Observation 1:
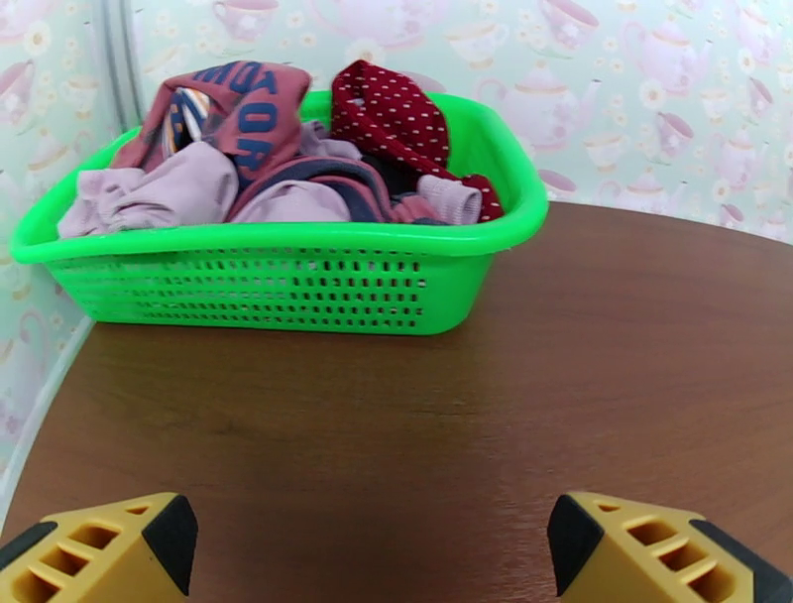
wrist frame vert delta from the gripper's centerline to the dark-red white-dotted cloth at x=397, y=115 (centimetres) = up 8.3
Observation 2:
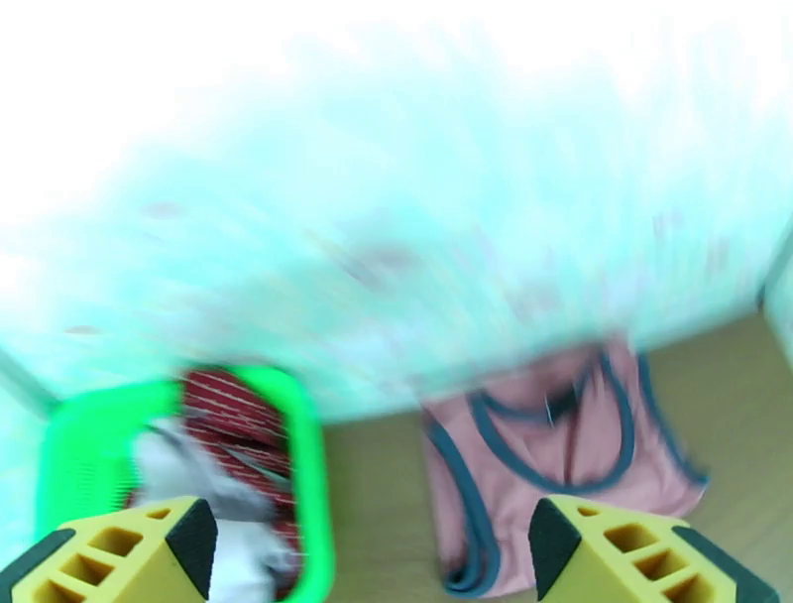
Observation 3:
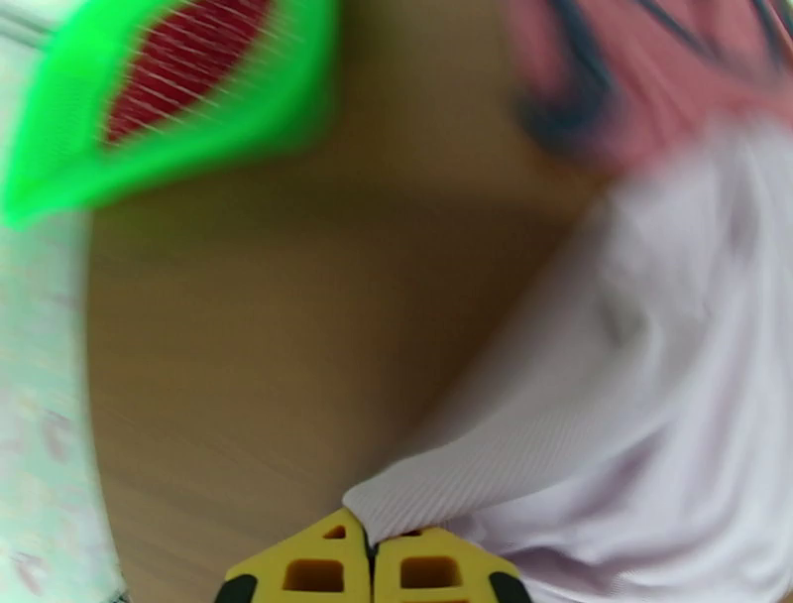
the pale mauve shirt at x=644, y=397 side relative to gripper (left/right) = right
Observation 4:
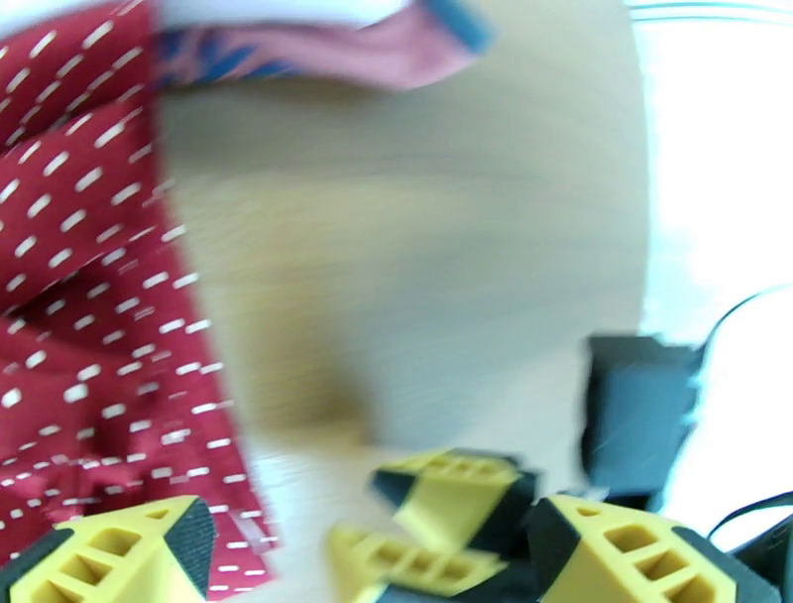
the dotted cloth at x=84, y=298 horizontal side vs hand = left
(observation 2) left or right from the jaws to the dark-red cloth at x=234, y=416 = left
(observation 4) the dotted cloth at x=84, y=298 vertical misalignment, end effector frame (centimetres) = up 3.6
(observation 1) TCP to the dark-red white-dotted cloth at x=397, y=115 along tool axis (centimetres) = 30.0
